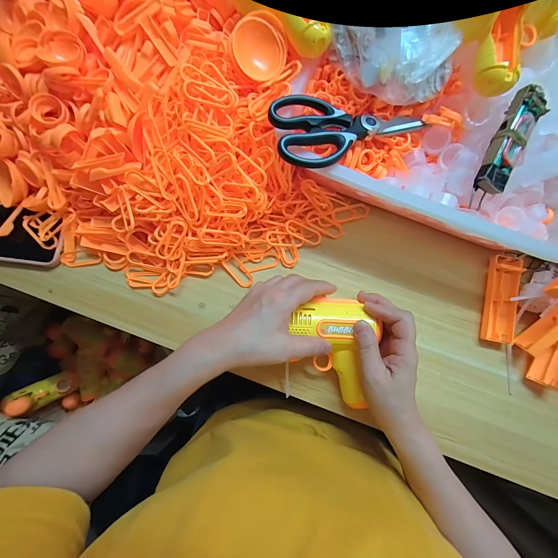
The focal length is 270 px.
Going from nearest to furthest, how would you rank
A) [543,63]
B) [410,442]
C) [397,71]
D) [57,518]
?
1. [57,518]
2. [410,442]
3. [397,71]
4. [543,63]

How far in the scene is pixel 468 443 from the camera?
316mm

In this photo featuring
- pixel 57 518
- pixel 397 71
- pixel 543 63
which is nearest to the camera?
pixel 57 518

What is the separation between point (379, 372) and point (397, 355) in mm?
26

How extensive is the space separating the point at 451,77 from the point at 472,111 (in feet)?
0.207

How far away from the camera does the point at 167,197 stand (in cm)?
31.7

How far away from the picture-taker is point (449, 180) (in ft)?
1.012

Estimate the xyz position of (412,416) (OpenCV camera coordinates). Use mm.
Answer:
(130, 135, 255)

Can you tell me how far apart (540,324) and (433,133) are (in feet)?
0.875

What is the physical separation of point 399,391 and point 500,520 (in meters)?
0.829

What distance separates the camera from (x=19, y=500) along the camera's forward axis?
0.195 metres

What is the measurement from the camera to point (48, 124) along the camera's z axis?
326 millimetres

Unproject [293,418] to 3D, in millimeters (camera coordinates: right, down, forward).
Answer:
(20, 188, 357)

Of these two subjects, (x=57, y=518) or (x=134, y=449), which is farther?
(x=134, y=449)

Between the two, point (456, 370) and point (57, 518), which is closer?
point (57, 518)

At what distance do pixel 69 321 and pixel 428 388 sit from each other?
31.83 inches

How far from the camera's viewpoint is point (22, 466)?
23.0 cm

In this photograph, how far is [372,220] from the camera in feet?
1.225

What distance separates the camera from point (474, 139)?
0.316 metres

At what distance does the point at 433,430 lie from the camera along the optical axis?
319mm

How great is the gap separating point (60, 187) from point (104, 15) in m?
0.205

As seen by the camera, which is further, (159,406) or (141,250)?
(141,250)

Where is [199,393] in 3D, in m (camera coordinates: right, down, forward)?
(-0.146, 0.213, 0.496)
